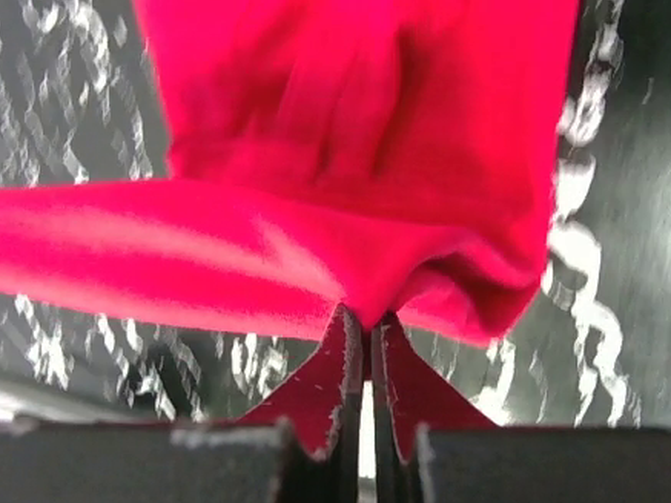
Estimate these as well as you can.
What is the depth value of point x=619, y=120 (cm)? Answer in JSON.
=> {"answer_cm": 22.8}
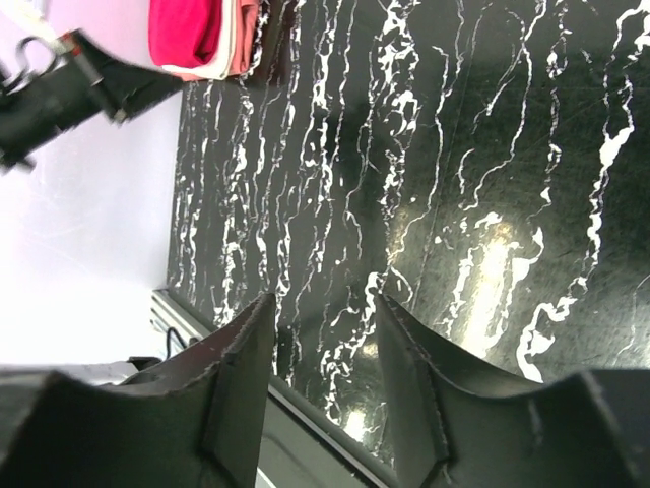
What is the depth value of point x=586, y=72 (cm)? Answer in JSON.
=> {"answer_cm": 28.8}
